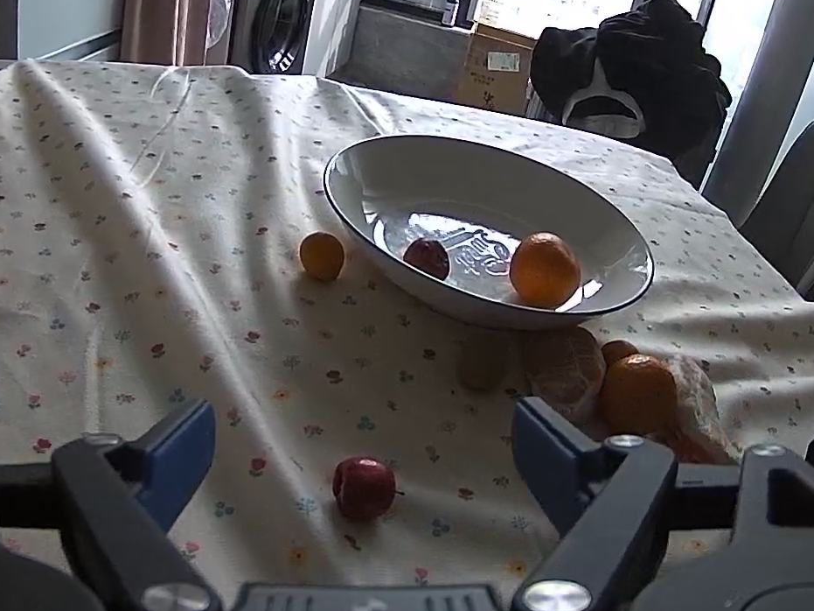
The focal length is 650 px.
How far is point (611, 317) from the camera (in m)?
0.388
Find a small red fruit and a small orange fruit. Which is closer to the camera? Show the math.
Small red fruit: pixel (365, 486), depth ≈ 22.7 cm
Small orange fruit: pixel (546, 276), depth ≈ 35.0 cm
Depths: 22.7 < 35.0
Answer: small red fruit
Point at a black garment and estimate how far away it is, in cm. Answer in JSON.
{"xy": [652, 55], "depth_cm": 124.2}
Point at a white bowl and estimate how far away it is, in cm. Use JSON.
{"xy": [472, 197], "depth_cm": 45.8}
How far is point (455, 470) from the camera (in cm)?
26.4
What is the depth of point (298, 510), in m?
0.225
